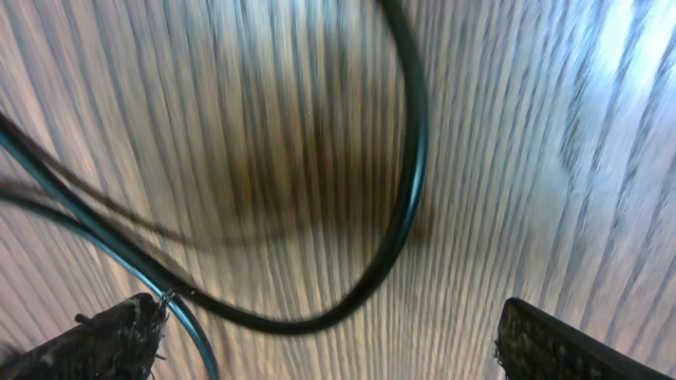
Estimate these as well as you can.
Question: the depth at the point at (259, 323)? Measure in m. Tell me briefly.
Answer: In this image, the depth of the point at (259, 323) is roughly 0.147 m.

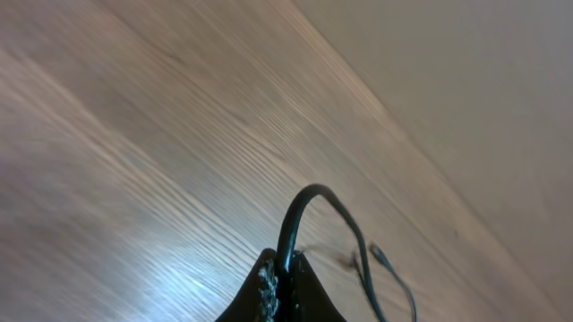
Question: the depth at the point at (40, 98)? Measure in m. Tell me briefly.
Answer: In this image, the depth of the point at (40, 98) is roughly 0.269 m.

